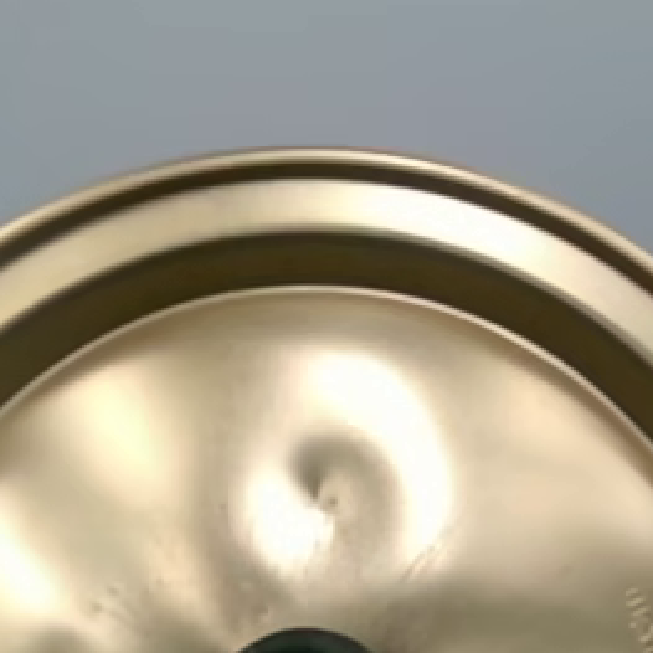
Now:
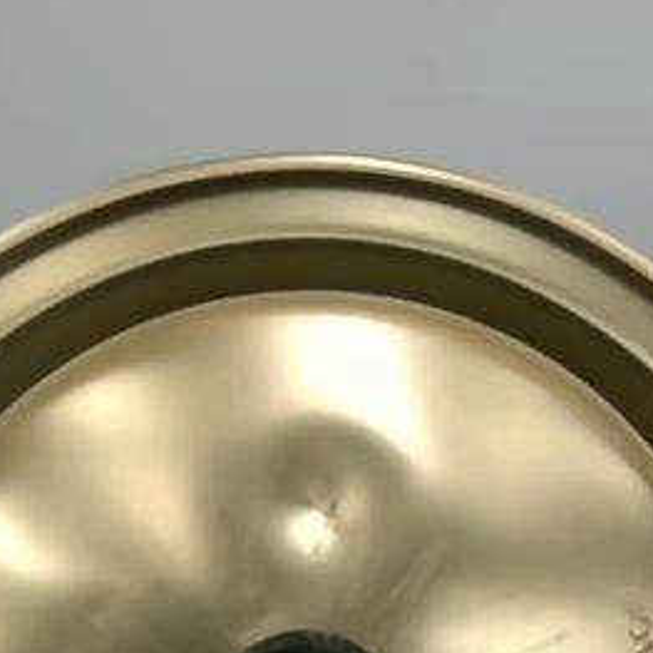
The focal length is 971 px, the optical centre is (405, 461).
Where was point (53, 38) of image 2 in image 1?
out of view
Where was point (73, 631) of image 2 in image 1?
moved
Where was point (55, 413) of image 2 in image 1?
moved
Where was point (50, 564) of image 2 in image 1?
moved
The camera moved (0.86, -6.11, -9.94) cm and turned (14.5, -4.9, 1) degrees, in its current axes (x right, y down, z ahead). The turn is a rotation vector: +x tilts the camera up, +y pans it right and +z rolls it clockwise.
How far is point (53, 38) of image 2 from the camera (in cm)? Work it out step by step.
Same point in image 1: out of view, so can't triangulate
Depth by eye ≈ 43.0 cm
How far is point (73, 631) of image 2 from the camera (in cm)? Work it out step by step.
Same point in image 1: it moved, so can't triangulate
Depth by eye ≈ 14.7 cm
